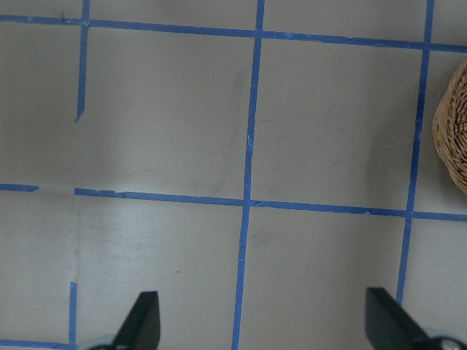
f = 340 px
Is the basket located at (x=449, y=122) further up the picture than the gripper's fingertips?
yes
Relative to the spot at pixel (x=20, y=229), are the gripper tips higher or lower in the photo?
lower
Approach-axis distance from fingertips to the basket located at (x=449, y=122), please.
260 mm
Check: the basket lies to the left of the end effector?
no
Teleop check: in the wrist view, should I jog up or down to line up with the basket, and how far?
up by 93 mm
